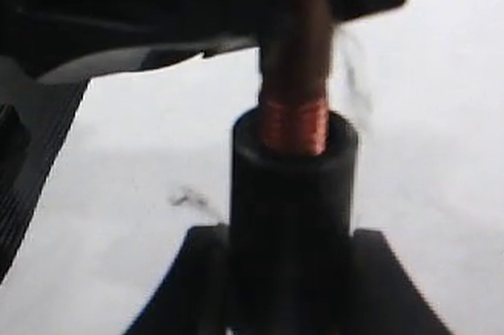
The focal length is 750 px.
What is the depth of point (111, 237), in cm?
33.5
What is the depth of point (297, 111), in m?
0.094
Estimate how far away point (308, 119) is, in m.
0.095
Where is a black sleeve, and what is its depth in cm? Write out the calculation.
Position in the image: (294, 234)
Edges: (229, 230), (349, 235)
Apparent size = √((349 - 229)² + (235 - 230)²) = 120 px
True size ≈ 1.7 cm
Depth = focal length × true size / apparent size = 750 × 1.7 / 120 = 10.6 cm
